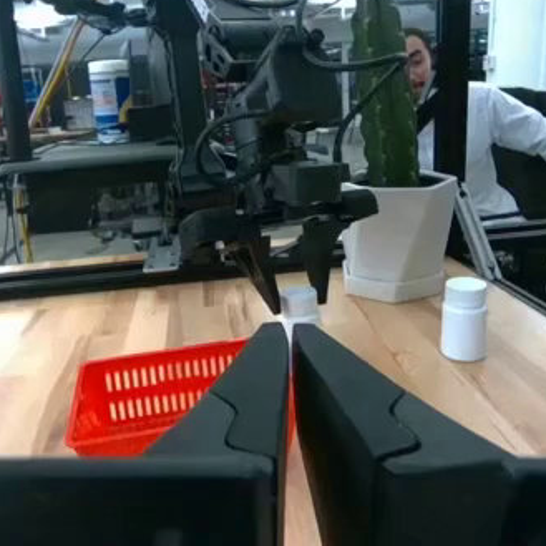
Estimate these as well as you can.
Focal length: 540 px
end effector aim correction toward the red basket @ [138, 390] - left 0.089 meters and down 0.185 meters
the white bottle @ [465, 289] left/right from fingers - right 0.189 meters
TCP to the red basket @ [138, 390] along tool axis - 0.254 meters
